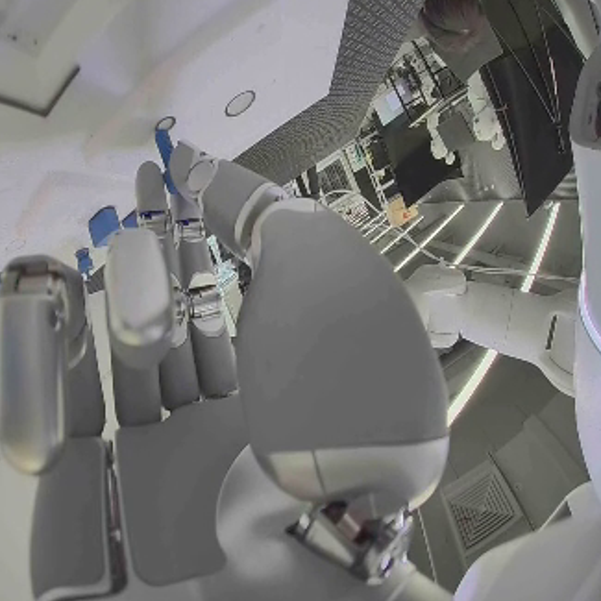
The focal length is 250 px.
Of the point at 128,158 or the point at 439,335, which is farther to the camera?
the point at 439,335

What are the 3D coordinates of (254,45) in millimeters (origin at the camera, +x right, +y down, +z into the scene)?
(-18, -100, 95)

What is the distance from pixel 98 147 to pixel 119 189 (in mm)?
51

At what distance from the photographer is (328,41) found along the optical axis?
134mm

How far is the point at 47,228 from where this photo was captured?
0.105 m

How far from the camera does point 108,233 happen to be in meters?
0.138

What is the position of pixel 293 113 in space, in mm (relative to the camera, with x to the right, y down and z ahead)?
(-2, -142, 213)

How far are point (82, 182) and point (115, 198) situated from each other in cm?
4.1

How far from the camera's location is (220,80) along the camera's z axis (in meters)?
0.103

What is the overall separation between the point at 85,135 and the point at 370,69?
0.887 feet

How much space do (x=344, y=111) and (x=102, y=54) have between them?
33.9cm

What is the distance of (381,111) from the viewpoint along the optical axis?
2.327 m

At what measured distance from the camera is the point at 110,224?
13.8 cm

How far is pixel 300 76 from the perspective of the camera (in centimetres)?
15.5

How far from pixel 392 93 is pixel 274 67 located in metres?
2.698

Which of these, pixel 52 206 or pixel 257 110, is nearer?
pixel 52 206

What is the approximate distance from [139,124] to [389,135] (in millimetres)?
3022

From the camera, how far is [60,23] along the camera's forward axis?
2.3 cm

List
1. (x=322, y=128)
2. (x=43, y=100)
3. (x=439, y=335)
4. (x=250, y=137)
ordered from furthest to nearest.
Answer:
(x=439, y=335), (x=322, y=128), (x=250, y=137), (x=43, y=100)

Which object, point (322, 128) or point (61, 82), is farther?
point (322, 128)

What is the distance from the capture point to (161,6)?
4.8cm

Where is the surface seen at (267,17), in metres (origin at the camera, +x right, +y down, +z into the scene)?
(-0.009, -0.102, 0.083)

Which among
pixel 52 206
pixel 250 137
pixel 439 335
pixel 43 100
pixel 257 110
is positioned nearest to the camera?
pixel 43 100
